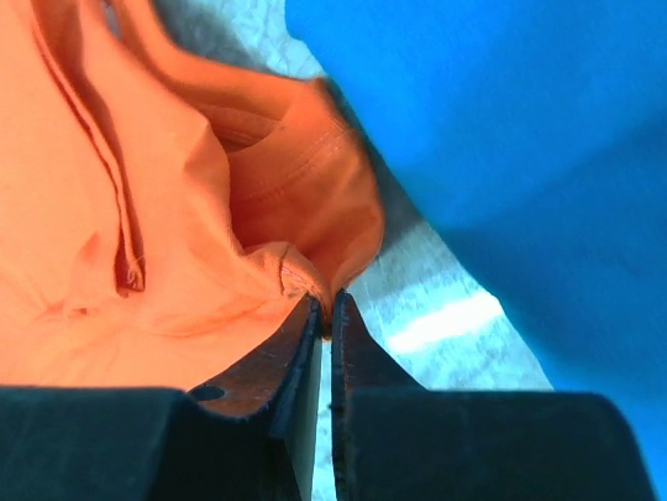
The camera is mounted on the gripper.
> Need to know the nearer one: the point at x=99, y=319 or the point at x=138, y=27.
the point at x=138, y=27
> The point at x=183, y=226 from the point at x=30, y=155, distance?
157 millimetres
> For the point at x=519, y=278 and the point at x=183, y=226, whose distance to the camera is larger?
the point at x=183, y=226
> What's the distance between the point at x=138, y=27 and the point at x=199, y=99?
41 millimetres
> Which is farther away in this picture, the point at x=30, y=155 or the point at x=199, y=99?
the point at x=30, y=155
> Range to the point at x=408, y=277?
182 millimetres
